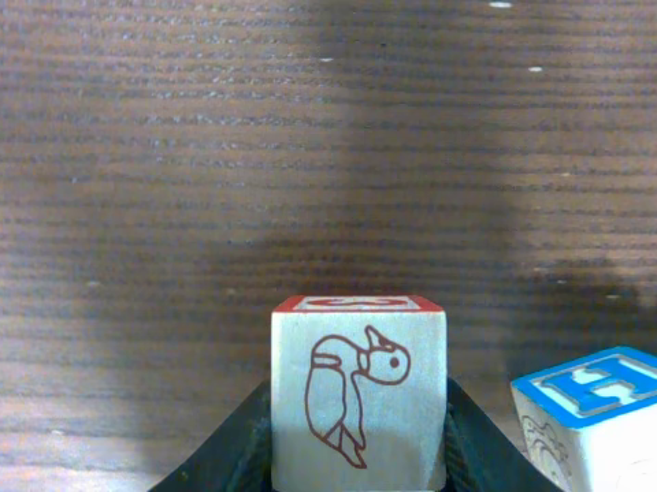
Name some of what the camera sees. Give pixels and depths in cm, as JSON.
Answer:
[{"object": "pale block", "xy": [357, 390], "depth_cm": 7.6}]

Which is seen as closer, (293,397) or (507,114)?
(293,397)

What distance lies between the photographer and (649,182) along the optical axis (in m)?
0.105

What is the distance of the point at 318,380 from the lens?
3.00 inches

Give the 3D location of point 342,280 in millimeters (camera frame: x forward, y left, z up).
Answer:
(104, -4, -8)

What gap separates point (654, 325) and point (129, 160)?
0.435ft

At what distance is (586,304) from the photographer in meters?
0.105

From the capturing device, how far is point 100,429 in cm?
10.4

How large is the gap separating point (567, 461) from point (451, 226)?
0.054 m

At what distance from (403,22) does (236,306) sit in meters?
0.078

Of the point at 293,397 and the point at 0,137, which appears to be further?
the point at 0,137

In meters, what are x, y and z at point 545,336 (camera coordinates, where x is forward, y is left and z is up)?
(0.104, -0.053, -0.022)

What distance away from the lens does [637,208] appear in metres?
0.105

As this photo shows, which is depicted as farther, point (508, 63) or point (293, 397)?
point (508, 63)

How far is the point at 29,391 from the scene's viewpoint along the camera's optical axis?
0.104 metres

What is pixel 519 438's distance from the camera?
0.104 meters

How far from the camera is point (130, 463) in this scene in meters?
0.104

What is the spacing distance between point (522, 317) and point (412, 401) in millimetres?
44
